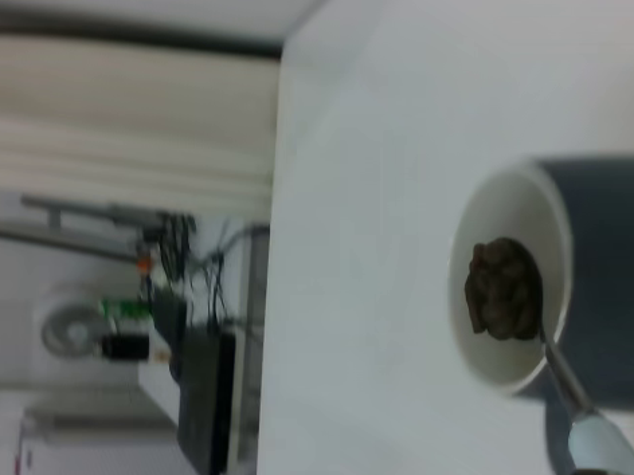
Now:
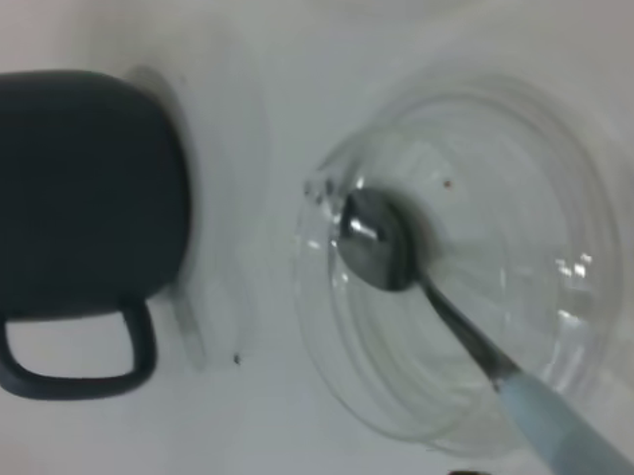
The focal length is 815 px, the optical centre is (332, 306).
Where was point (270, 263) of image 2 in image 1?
out of view
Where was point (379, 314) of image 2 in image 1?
out of view
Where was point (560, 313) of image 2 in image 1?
out of view
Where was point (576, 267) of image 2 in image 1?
out of view
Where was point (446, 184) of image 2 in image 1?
out of view
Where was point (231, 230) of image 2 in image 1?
out of view
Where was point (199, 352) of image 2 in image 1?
out of view
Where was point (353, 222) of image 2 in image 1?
out of view
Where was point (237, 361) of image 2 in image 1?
out of view
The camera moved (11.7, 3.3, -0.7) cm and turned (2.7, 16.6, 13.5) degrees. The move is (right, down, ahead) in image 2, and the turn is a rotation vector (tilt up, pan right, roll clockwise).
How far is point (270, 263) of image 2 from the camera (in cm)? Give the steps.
In image 1: out of view, so can't triangulate
Depth ≈ 26.5 cm
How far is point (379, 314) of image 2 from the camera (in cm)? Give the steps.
In image 1: out of view, so can't triangulate
Depth ≈ 22.5 cm
